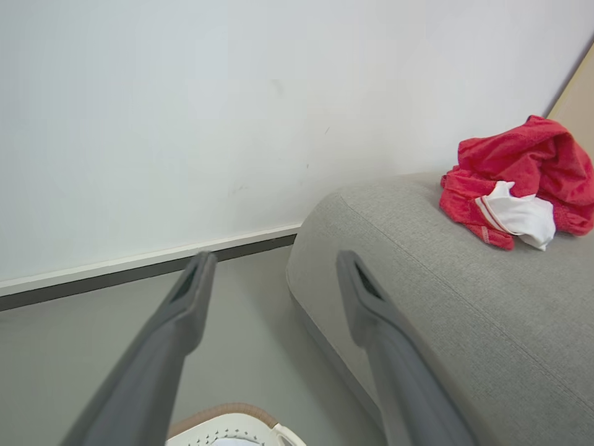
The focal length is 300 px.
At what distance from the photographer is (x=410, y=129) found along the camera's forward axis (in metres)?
0.922

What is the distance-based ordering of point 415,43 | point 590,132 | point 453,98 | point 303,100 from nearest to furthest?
point 303,100
point 415,43
point 453,98
point 590,132

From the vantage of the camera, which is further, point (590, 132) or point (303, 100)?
point (590, 132)

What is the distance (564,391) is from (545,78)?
1335mm

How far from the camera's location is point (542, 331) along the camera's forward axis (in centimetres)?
34.1

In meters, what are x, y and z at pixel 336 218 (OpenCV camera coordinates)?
(0.065, -0.006, 0.511)

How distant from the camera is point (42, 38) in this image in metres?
0.362

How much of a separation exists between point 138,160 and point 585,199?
69.6 cm

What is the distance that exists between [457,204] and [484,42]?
0.678 meters

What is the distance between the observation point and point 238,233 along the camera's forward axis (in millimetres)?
770

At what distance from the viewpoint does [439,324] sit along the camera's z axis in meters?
0.379

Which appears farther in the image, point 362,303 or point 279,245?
point 279,245

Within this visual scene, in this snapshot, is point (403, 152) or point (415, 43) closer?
point (415, 43)

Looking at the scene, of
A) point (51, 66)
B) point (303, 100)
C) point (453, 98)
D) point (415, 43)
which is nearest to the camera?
point (51, 66)

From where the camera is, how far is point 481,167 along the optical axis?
1.608 ft

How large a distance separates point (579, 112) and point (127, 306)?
174.3 centimetres

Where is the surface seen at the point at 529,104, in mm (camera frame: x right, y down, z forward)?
(918, -468, 1269)

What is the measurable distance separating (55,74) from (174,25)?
0.185 meters

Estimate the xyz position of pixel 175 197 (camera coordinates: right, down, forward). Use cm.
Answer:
(-25.2, -5.2, 60.7)

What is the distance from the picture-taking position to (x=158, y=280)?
0.675 metres

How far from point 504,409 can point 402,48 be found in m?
0.725

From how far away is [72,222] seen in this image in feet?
1.678

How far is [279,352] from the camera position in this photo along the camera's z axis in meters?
0.611
